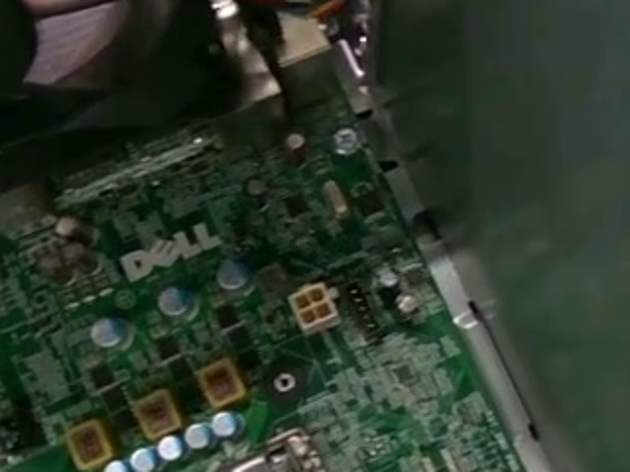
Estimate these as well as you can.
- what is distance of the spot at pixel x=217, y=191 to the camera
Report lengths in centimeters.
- Approx. 22.9 cm
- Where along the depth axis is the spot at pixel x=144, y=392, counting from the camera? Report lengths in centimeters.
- Approx. 21.4 cm
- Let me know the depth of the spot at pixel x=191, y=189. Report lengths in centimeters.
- Approx. 22.9 cm
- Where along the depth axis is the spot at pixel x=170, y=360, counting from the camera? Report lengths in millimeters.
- Approx. 216 mm
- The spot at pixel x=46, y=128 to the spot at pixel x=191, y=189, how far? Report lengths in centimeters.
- Approx. 5.9 cm
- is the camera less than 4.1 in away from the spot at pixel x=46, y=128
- No
